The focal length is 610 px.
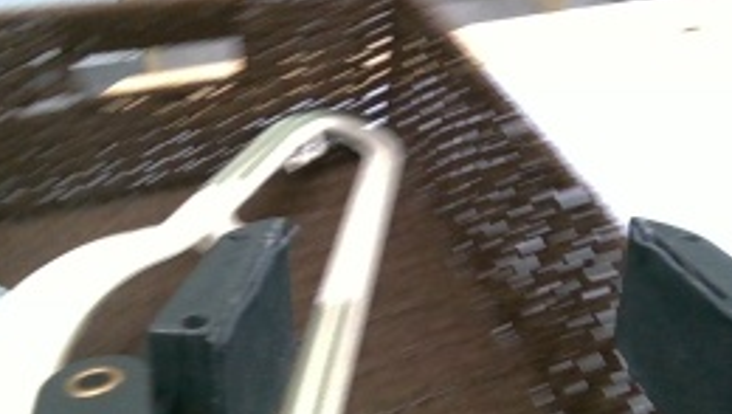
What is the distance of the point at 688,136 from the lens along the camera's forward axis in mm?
437

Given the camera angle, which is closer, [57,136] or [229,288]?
[229,288]

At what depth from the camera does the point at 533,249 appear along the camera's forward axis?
0.261m

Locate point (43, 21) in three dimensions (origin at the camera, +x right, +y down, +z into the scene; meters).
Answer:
(-0.150, -0.086, 0.293)

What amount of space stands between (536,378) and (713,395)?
0.713 ft

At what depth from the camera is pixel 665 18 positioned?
0.595 metres

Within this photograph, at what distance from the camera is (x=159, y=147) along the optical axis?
0.352 meters

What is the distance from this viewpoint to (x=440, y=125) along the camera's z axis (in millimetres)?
320

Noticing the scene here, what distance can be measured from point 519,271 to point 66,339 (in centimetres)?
18.7

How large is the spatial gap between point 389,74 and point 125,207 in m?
0.173

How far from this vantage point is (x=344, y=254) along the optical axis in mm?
336

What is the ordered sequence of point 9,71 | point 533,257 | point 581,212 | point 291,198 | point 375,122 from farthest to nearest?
1. point 375,122
2. point 291,198
3. point 9,71
4. point 533,257
5. point 581,212

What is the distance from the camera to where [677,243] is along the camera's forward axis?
0.089 meters

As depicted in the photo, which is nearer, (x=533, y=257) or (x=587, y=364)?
(x=587, y=364)

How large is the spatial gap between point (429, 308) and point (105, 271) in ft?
0.509

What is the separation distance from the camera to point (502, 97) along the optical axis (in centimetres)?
25.5

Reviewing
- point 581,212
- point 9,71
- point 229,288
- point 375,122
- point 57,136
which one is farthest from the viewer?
point 375,122

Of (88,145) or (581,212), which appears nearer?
(581,212)

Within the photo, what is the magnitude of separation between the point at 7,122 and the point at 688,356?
32.9 centimetres

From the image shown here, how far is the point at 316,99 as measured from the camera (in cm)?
36.9

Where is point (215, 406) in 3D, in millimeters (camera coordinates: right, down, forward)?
(-17, 23, 70)

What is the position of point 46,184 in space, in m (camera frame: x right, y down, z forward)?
(-0.175, -0.012, 0.342)

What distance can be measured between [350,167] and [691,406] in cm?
31.6
